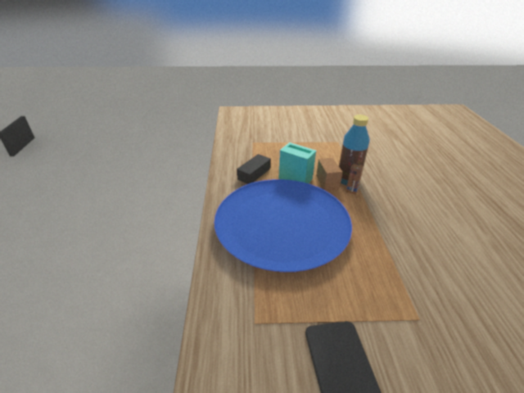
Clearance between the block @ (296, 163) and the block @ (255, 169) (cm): 3.8
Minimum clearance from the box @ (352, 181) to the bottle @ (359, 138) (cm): 0.8
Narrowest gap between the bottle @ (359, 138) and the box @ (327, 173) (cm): 0.9
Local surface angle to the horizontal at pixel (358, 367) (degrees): 0
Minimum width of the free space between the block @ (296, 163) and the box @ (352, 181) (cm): 8.5
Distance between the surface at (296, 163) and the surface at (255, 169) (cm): 10.0
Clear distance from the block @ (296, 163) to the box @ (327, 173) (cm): 1.1
